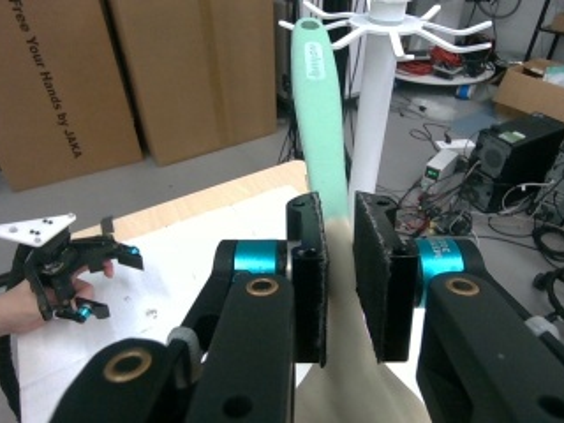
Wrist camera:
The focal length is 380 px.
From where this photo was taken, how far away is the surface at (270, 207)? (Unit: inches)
About 30 inches
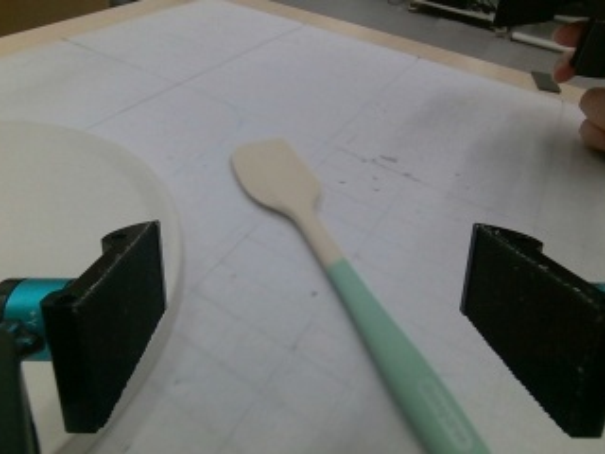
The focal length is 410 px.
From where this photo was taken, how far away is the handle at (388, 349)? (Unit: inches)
About 6 inches
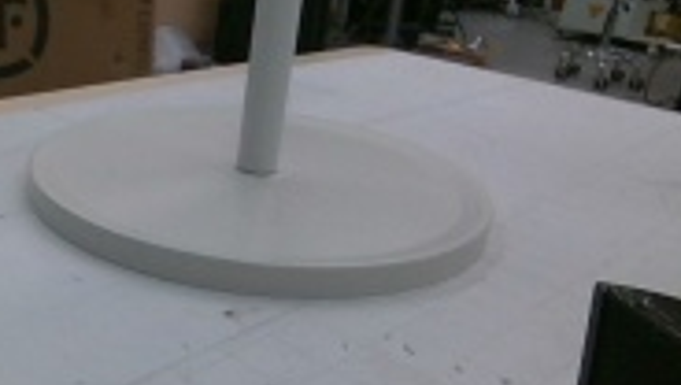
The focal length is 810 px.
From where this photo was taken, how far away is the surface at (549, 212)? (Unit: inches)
About 16 inches
